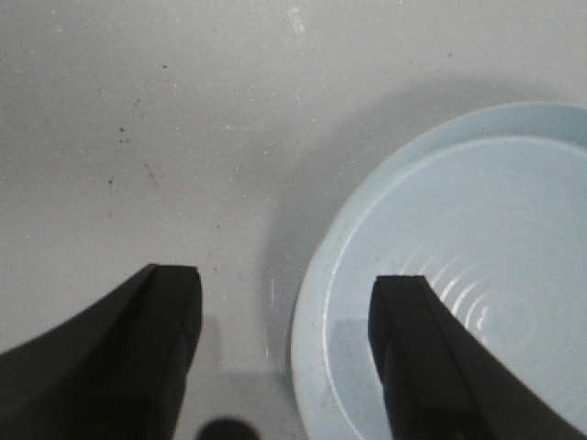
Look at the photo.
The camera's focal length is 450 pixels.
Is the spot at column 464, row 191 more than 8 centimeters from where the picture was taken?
Yes.

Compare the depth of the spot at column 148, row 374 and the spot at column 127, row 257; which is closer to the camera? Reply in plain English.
I'd say the spot at column 148, row 374.

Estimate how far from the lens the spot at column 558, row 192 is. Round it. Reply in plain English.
19 centimeters, roughly.

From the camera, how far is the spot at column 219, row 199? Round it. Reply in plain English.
It's roughly 18 centimeters from the lens.

